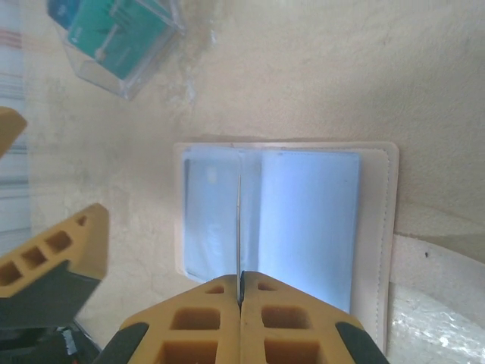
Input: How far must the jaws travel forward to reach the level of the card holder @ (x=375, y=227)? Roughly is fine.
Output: 5cm
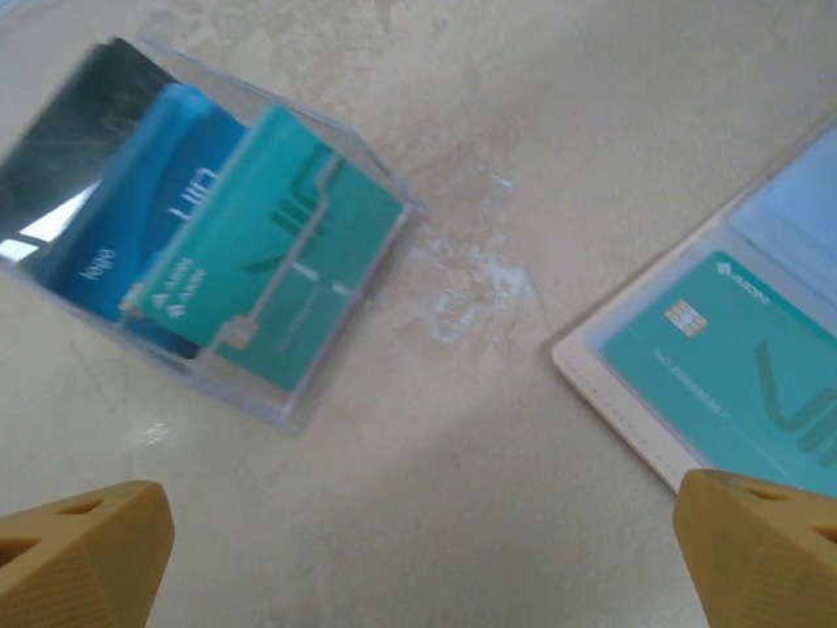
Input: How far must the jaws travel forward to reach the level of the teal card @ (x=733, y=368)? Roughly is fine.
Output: 6cm
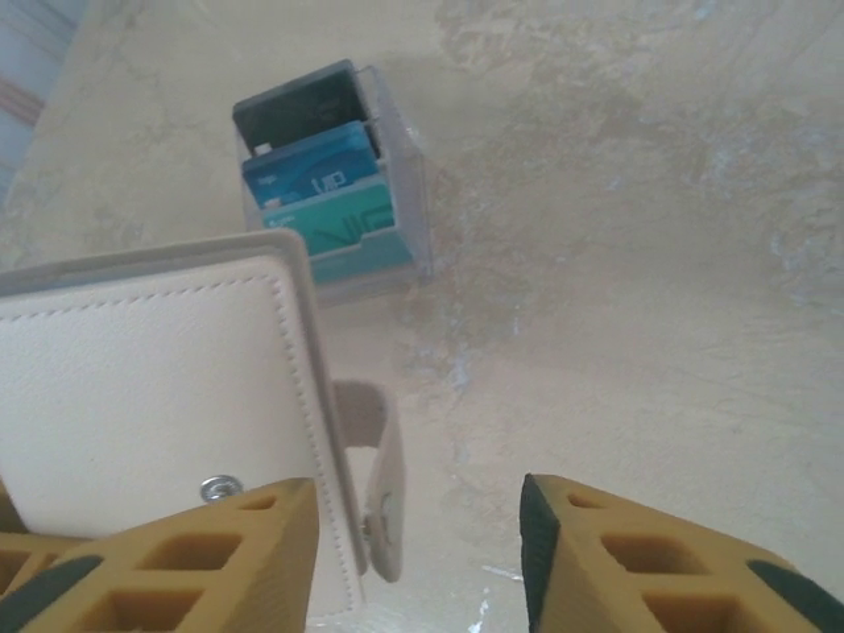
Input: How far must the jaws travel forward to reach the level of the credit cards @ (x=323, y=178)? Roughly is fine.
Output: 25cm
